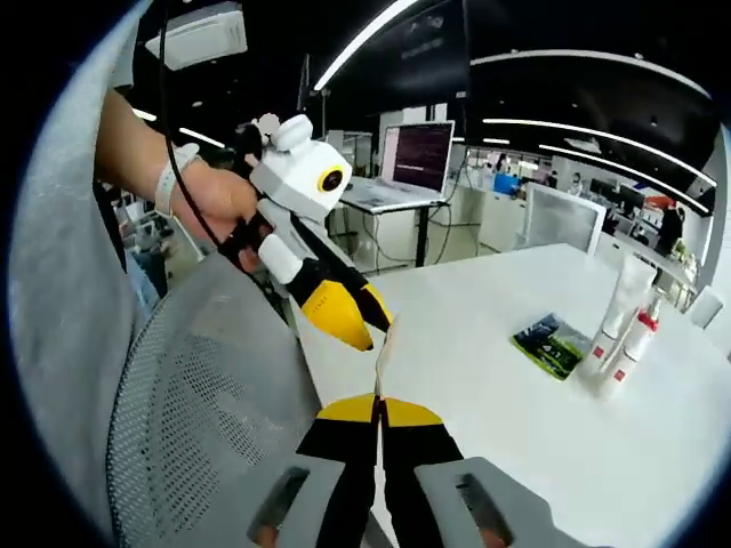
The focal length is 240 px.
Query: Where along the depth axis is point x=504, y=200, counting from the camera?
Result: Point x=504, y=200 sits about 2.32 m away.
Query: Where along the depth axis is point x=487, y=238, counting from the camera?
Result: Point x=487, y=238 sits about 2.75 m away.
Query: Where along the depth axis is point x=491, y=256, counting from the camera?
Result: Point x=491, y=256 sits about 0.64 m away.
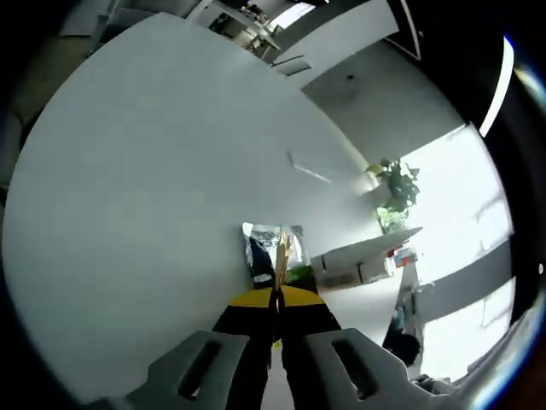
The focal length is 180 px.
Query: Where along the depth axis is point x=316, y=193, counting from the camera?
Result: Point x=316, y=193 sits about 0.40 m away.
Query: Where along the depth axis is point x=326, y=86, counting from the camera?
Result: Point x=326, y=86 sits about 2.68 m away.
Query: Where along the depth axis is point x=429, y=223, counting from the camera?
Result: Point x=429, y=223 sits about 1.76 m away.
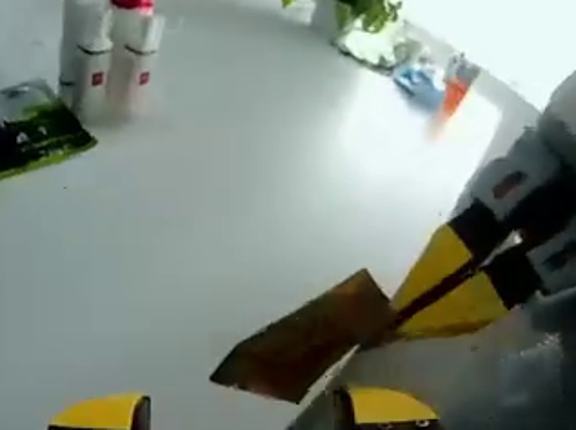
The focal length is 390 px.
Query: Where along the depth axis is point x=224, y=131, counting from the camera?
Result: Point x=224, y=131 sits about 0.44 m away.
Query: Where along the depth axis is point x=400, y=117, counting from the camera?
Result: Point x=400, y=117 sits about 0.77 m away.
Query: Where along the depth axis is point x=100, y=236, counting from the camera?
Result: Point x=100, y=236 sits about 0.26 m away.
